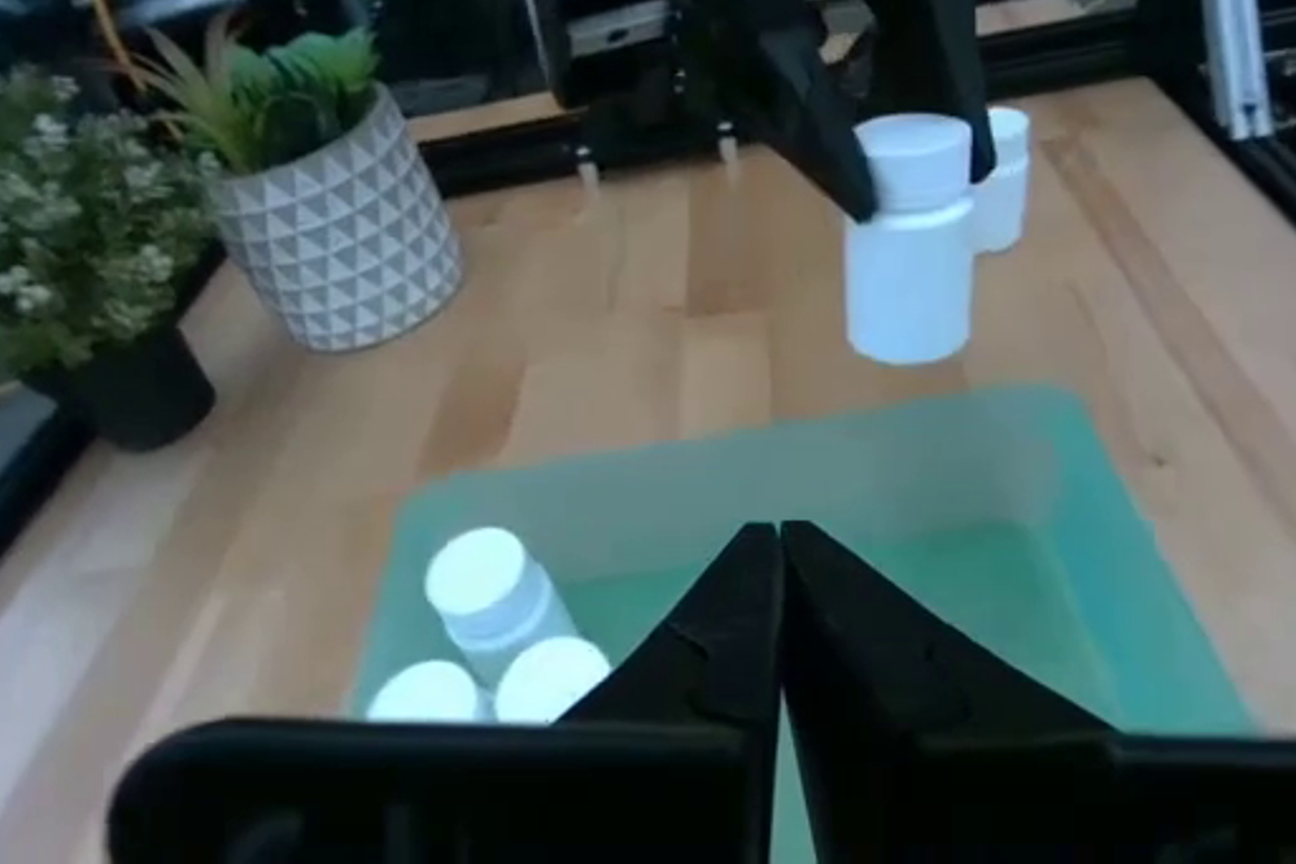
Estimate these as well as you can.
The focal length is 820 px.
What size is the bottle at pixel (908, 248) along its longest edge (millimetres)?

approximately 79 mm

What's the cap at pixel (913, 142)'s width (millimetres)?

approximately 29 mm

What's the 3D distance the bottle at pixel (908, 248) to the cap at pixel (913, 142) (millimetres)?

approximately 31 mm

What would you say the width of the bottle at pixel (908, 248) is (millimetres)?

approximately 38 mm

